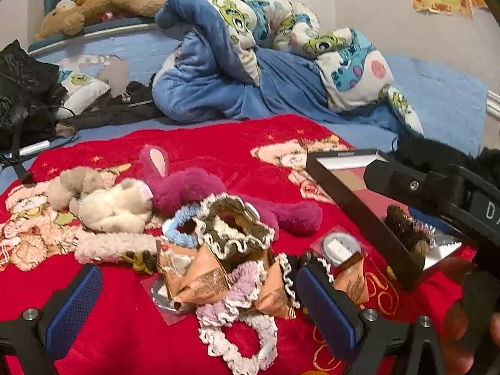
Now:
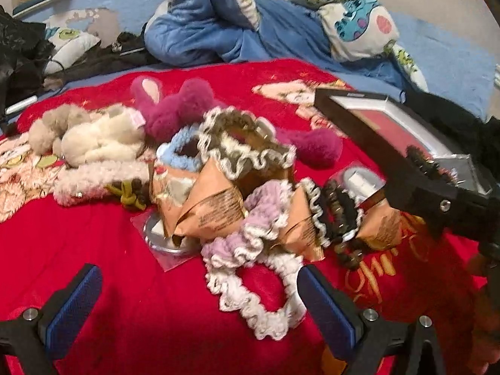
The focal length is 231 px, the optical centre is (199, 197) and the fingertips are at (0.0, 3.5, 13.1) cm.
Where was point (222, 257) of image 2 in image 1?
[209, 319]
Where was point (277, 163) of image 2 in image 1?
[257, 245]
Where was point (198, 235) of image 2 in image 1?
[193, 302]
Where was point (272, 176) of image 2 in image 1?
[253, 255]
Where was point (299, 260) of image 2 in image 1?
[271, 320]
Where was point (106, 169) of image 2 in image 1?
[120, 240]
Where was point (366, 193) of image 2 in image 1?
[342, 257]
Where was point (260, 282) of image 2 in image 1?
[240, 335]
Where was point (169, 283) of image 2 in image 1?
[170, 334]
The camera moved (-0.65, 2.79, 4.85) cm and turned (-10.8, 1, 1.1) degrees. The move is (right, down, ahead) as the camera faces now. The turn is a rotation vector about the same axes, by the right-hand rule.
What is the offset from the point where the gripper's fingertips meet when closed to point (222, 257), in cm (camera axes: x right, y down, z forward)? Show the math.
Same point in image 1: (209, 319)
Lens distortion: large, but it mostly cancels out here
With the camera's turn undone = (209, 319) rotated by (10.8, -1, -1.1) degrees = (206, 268)
Shift in x = 206 - 222 = -16 px
Pixels from centre = 206 - 199 = 7 px
Depth = (focal length * move right - pixels from centre * move ahead) / shift = (231 * (-0.65) - 7 * 4.85) / (-16) = (-150.15 - 33.95) / (-16) = -184.1 / (-16) = 11.5 cm
Right of the camera = (x - centre x) * depth / focal length = (222 - 199) * 11.5 / 231 = 1.1 cm
Down from the camera = (y - centre y) * depth / focal length = (257 - 197) * 11.5 / 231 = 3.0 cm
Offset = (right, down, depth) - fingertips = (1.1, 3.0, 11.5) - (0.0, 3.5, 13.1) = (1.1, -0.5, -1.6) cm
Is that point where the fingertips would close? yes
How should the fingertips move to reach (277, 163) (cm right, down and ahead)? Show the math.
Same point in image 1: (257, 245)
Lens distortion: too large to triangulate
Depth by eye: about 15.2 cm
Right of the camera: about 5.3 cm
Down from the camera: about -2.3 cm
Offset = (right, down, depth) - fingertips = (5.3, -2.3, 15.2) - (0.0, 3.5, 13.1) = (5.3, -5.8, 2.1) cm
Is that point where the fingertips would close? no
